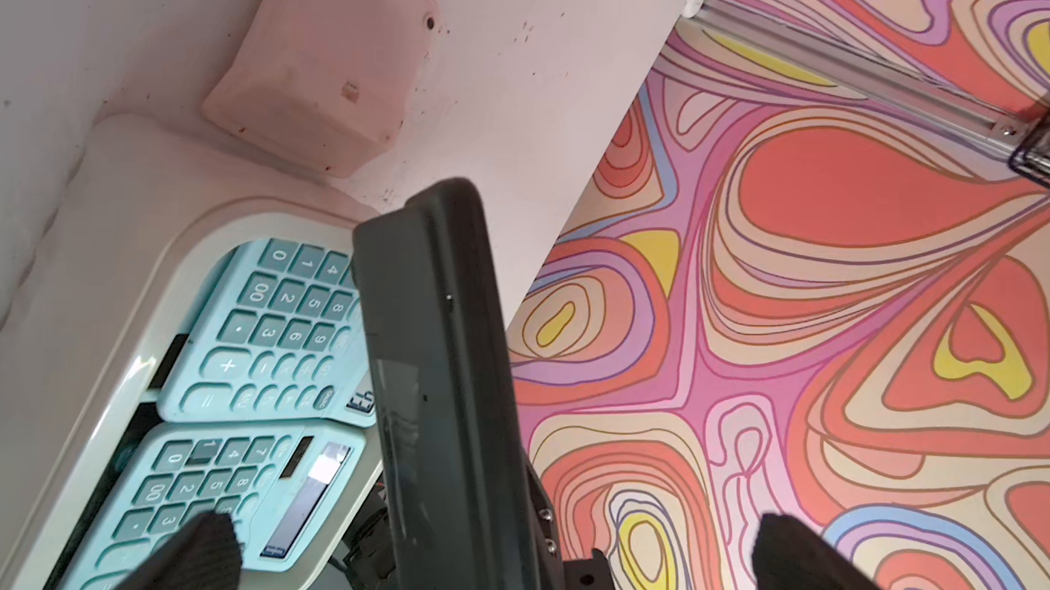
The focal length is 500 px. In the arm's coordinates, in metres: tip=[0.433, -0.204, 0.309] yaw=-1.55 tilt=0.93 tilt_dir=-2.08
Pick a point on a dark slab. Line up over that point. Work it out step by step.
Dark slab: at (445, 401)
Going straight down, the gripper lands at: (10, 27)
Gap right in the picture ≈ 0.012 m
Gap up in the picture ≈ -0.012 m
Picture right, in the arm's axes = (cos(yaw), sin(yaw)) = (cos(-1.55), sin(-1.55)) = (0.021, -1.000)
Picture up, in the arm's axes = (-sin(yaw), cos(yaw)) = (1.000, 0.021)
Move = gap right × picture right + gap up × picture up = 0.012 × (0.021, -1.000) + (-0.012) × (1.000, 0.021) = (-0.012, -0.012) m
Target = tip + move = (0.433, -0.204) + (-0.012, -0.012) = (0.421, -0.216) m
Distance to move = √((-0.012)² + (-0.012)²) = 0.017 m
Lined up already (within 0.02 m)? 0.017 < 0.02, so yes
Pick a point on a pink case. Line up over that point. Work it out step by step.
Pink case: at (322, 31)
Going straight down, the gripper lands at: (10, 27)
Gap right in the picture ≈ 0.124 m
Gap up in the picture ≈ -0.042 m
Picture right, in the arm's axes = (cos(yaw), sin(yaw)) = (cos(-1.55), sin(-1.55)) = (0.021, -1.000)
Picture up, in the arm's axes = (-sin(yaw), cos(yaw)) = (1.000, 0.021)
Move = gap right × picture right + gap up × picture up = 0.124 × (0.021, -1.000) + (-0.042) × (1.000, 0.021) = (-0.039, -0.125) m
Target = tip + move = (0.433, -0.204) + (-0.039, -0.125) = (0.394, -0.329) m
Distance to move = √((-0.039)² + (-0.125)²) = 0.131 m
Lined up already (within 0.02 m)? 0.131 ≥ 0.02, so no
